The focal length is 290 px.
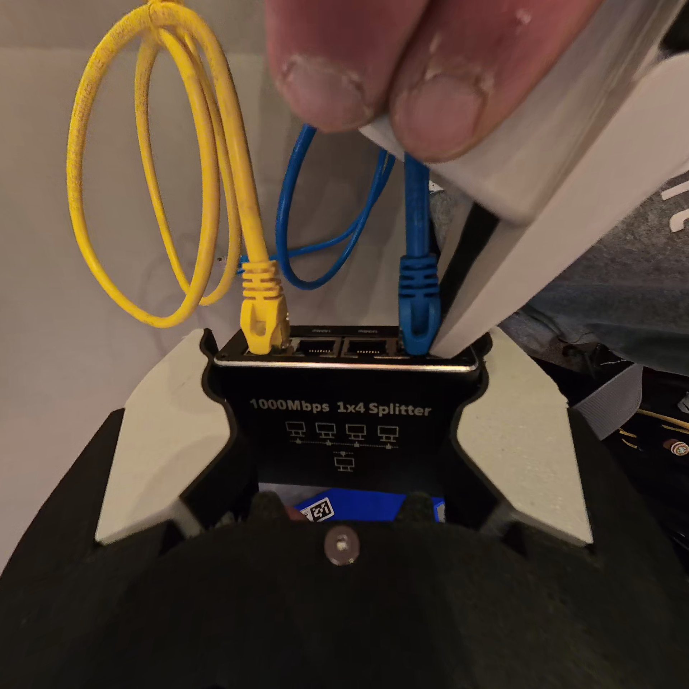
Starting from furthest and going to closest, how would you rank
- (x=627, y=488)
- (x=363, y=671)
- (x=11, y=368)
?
(x=11, y=368)
(x=627, y=488)
(x=363, y=671)

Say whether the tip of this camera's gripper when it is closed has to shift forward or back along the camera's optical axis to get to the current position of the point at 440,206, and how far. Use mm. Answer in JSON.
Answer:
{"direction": "forward", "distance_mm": 177}

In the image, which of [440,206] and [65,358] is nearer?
[65,358]

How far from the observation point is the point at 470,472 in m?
0.06

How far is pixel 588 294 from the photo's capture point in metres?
0.27

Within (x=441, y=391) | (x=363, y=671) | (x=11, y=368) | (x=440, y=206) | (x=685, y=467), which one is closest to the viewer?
(x=363, y=671)

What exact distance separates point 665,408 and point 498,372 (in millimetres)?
1602

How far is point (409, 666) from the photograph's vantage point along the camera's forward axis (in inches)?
1.48

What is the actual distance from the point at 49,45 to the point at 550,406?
36.1 cm

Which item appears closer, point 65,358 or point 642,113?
point 642,113

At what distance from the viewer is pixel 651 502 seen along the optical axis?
102.2cm

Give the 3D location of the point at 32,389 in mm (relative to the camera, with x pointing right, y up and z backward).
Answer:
(-262, -38, -243)

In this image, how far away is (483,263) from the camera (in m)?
0.07

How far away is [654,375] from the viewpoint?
3.948 feet

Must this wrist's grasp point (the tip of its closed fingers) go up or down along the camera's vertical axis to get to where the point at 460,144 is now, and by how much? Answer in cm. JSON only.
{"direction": "up", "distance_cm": 2.2}

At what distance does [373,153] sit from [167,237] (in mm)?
212

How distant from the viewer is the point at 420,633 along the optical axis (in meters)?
0.04

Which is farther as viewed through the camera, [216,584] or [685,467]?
[685,467]

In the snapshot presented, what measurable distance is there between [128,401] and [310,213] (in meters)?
0.25

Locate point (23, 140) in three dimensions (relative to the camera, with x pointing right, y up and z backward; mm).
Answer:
(-227, 144, -204)

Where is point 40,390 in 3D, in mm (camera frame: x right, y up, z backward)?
(-257, -39, -244)

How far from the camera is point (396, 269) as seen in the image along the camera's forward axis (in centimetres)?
33.5

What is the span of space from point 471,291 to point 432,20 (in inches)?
1.84

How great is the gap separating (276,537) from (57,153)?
310mm

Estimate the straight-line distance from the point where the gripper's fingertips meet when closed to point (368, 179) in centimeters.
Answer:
22.3

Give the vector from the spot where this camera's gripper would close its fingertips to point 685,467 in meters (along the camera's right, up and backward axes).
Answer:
(1.143, -0.423, -0.825)

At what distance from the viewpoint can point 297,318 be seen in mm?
307
